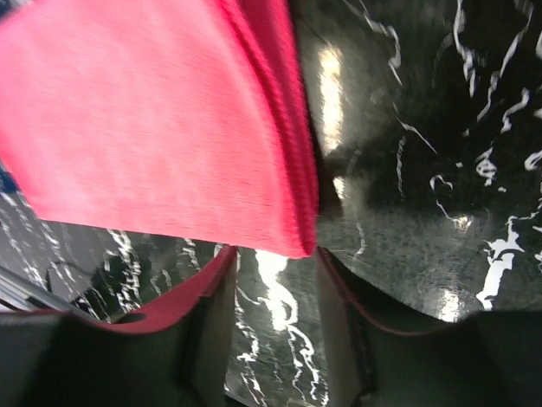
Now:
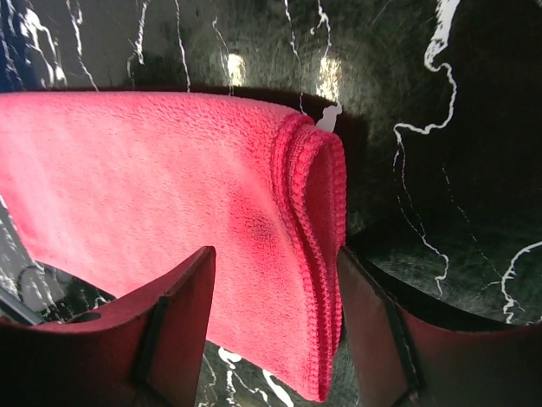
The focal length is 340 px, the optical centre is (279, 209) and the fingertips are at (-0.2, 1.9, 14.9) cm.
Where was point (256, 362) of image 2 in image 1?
[242, 241]
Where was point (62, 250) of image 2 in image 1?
[59, 198]
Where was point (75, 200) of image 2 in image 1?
[59, 130]
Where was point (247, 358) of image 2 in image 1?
[234, 242]
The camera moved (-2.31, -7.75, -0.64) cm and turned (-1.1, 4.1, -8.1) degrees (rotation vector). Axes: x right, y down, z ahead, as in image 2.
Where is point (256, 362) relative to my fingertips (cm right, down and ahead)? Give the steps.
In image 1: (242, 241)
Lens distortion: small
With the camera's turn undone = (242, 241) rotated by (1.1, -4.1, 8.1) degrees = (214, 227)
Shift in y = 227 - 362 = -135 px
Pixels from centre = 227 - 209 = 18 px
Depth = (focal length * move down - pixels from centre * move ahead) / shift = (340 * (-7.75) - 18 * (-0.64)) / (-135) = (-2635 - (-11.52)) / (-135) = -2623.48 / (-135) = 19.4 cm
Right of the camera = (x - centre x) * depth / focal length = (256 - 279) * 19.4 / 340 = -1.3 cm
Down from the camera = (y - centre y) * depth / focal length = (362 - 209) * 19.4 / 340 = 8.7 cm
Offset = (right, down, depth) - fingertips = (-1.3, 8.7, 19.4) - (-0.2, 1.9, 14.9) = (-1.1, 6.8, 4.5) cm
Between the fingers? no
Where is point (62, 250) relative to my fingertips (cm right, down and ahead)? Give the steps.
In image 1: (59, 198)
Lens distortion: small
With the camera's turn undone = (59, 198) rotated by (1.1, -4.1, 8.1) degrees = (27, 156)
Shift in y = 156 - 250 = -94 px
Pixels from centre = 156 - 209 = -53 px
Depth = (focal length * move down - pixels from centre * move ahead) / shift = (340 * (-7.75) - (-53) * (-0.64)) / (-94) = (-2635 - 33.92) / (-94) = -2668.92 / (-94) = 28.4 cm
Right of the camera: about -18.3 cm
Down from the camera: about 3.5 cm
Offset = (right, down, depth) - fingertips = (-18.3, 3.5, 28.4) - (-0.2, 1.9, 14.9) = (-18.1, 1.6, 13.5) cm
Between the fingers? no
